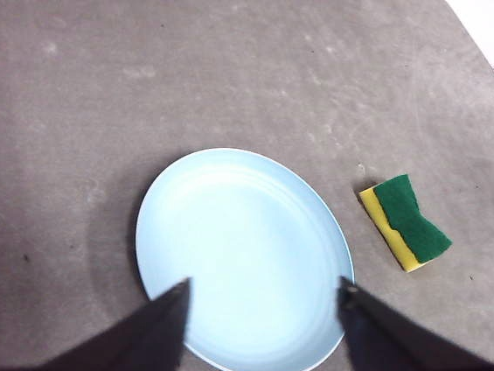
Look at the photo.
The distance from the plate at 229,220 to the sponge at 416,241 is 8.5 inches.
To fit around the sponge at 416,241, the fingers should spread 1.8 inches.
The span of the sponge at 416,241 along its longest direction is 3.9 inches.
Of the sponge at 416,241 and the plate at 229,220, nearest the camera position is the plate.
